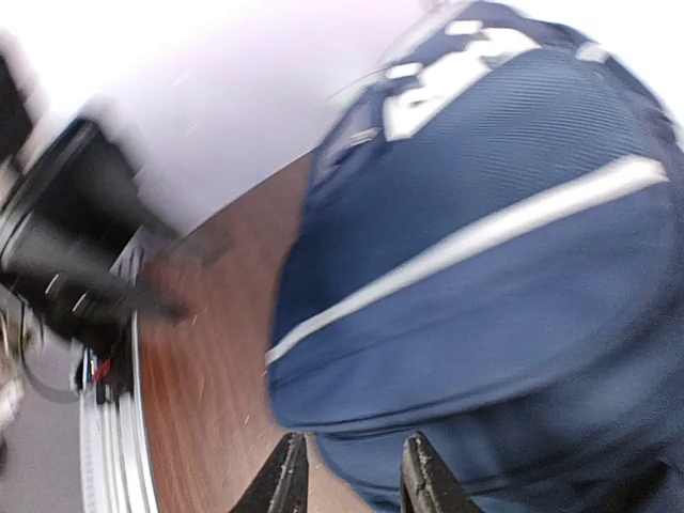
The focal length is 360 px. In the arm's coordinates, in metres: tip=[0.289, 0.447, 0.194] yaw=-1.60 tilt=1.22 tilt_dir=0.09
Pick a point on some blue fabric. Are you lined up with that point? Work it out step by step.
Blue fabric: at (532, 357)
Where the gripper would land, going straight down: (432, 501)
Error right in the image ≈ 0.056 m
Error up in the image ≈ 0.021 m
Image right, in the arm's axes = (cos(yaw), sin(yaw)) = (cos(-1.60), sin(-1.60)) = (-0.029, -1.000)
Image up, in the arm's axes = (-sin(yaw), cos(yaw)) = (1.000, -0.029)
Move = error right * image right + error up * image up = 0.056 * (-0.029, -1.000) + 0.021 * (1.000, -0.029) = (0.019, -0.057) m
New position = tip + move = (0.289, 0.447) + (0.019, -0.057) = (0.308, 0.390) m
Distance to move = sqrt(0.019^2 + (-0.057)^2) = 0.060 m
Lined up (within 0.02 m)? 0.060 >= 0.02, so no
